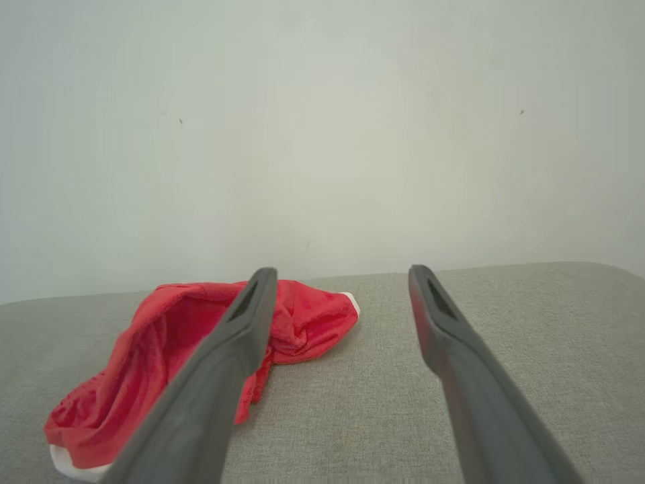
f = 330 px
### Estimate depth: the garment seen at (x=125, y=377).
22.5 centimetres

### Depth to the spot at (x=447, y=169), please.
55.3 centimetres

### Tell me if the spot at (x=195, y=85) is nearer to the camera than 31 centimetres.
No

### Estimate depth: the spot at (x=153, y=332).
23.9 centimetres

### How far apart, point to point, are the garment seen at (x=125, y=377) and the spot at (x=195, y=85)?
50.5 centimetres

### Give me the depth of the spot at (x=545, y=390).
22.8 centimetres

